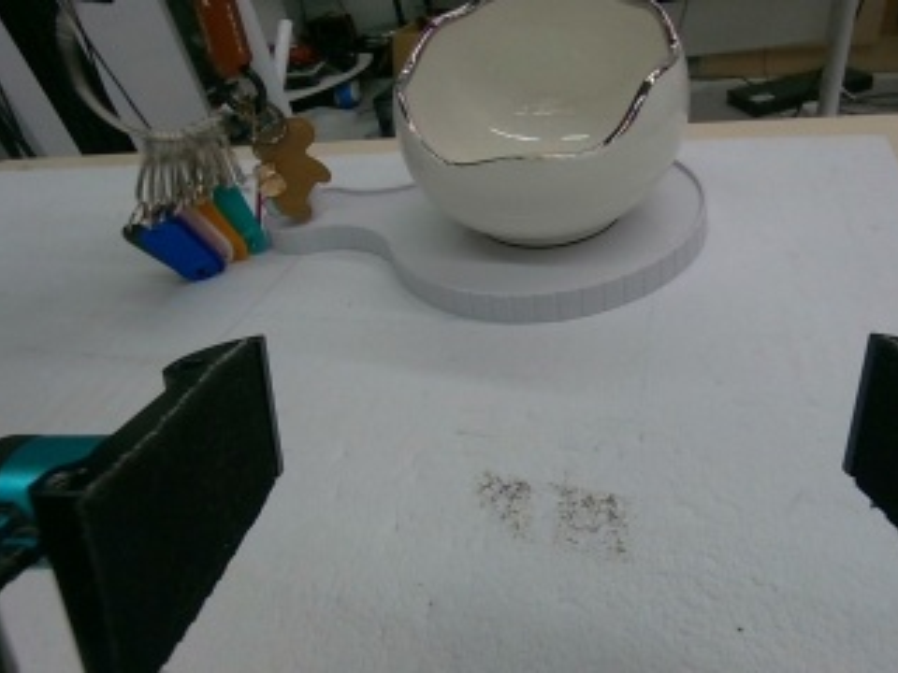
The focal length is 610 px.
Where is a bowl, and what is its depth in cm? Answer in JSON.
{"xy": [540, 116], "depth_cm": 32.7}
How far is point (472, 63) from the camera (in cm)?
30.9
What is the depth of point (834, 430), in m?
0.202
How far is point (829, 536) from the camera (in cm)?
17.4
